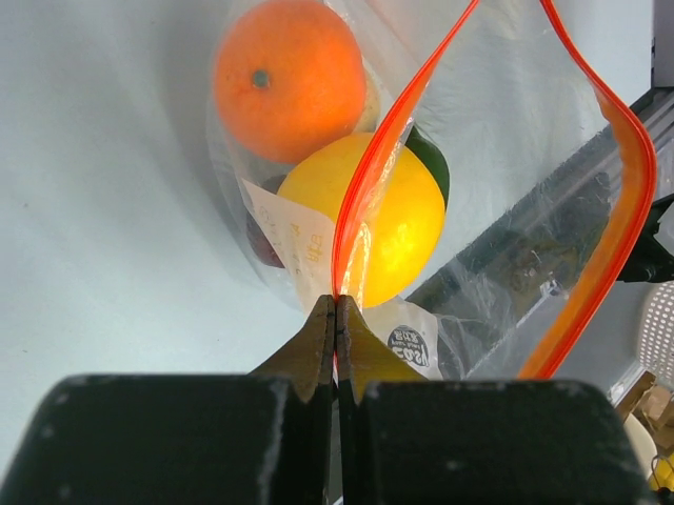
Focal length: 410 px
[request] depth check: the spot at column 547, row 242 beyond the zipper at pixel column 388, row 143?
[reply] Yes.
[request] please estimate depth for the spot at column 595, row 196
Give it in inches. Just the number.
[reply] 21.4
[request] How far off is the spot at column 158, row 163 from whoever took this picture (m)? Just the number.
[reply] 0.266
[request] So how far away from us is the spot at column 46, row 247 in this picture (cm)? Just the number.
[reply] 24.6
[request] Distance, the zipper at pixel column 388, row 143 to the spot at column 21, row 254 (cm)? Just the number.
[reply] 22.6
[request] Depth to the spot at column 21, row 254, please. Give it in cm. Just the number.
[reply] 24.0
